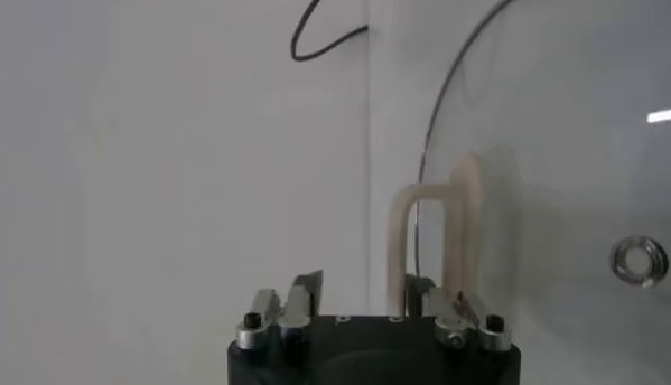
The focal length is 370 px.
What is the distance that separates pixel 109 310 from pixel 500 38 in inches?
21.86

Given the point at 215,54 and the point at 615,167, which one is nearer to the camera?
the point at 615,167

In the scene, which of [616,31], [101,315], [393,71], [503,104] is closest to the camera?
[616,31]

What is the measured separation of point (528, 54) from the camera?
185 millimetres

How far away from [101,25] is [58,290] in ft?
1.22

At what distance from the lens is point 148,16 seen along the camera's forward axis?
537mm

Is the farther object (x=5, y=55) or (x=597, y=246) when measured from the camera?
(x=5, y=55)

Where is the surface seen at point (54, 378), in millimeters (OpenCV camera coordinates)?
(-368, 244, 485)

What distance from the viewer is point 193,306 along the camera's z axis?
1.705 ft

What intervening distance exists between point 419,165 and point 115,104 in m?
0.43

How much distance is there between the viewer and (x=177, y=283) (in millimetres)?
518

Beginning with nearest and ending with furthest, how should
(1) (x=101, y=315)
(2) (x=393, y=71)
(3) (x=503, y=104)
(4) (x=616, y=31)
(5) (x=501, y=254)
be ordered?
(4) (x=616, y=31) → (3) (x=503, y=104) → (5) (x=501, y=254) → (2) (x=393, y=71) → (1) (x=101, y=315)

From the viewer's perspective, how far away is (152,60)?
53.4 cm

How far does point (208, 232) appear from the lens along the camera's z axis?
0.53m

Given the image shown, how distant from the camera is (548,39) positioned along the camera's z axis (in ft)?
0.56

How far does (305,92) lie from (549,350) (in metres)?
0.48

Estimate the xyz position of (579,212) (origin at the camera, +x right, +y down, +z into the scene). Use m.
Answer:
(0.104, 0.008, 0.154)

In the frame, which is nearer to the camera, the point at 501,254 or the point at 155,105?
the point at 501,254

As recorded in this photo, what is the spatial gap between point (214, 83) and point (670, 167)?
0.54 m

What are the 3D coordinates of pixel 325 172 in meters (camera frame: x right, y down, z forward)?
(-0.015, -0.030, 0.565)

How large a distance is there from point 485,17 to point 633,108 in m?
0.12

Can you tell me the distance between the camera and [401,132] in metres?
0.42

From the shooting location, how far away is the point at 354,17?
1.938 ft
